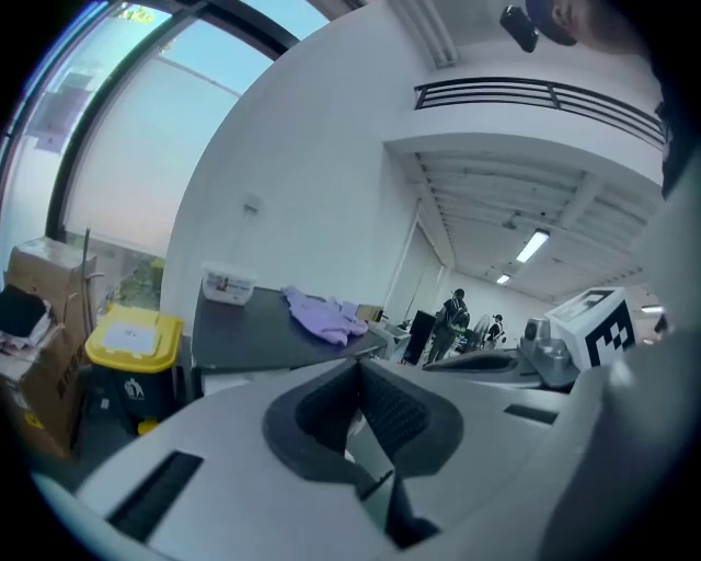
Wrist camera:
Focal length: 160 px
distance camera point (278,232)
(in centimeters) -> 98.7 cm
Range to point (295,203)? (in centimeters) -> 100.2 cm
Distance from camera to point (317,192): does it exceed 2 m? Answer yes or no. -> No
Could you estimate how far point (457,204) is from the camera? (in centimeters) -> 223.2 cm
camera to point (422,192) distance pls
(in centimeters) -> 216.1 cm
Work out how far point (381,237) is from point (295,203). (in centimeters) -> 109.5 cm
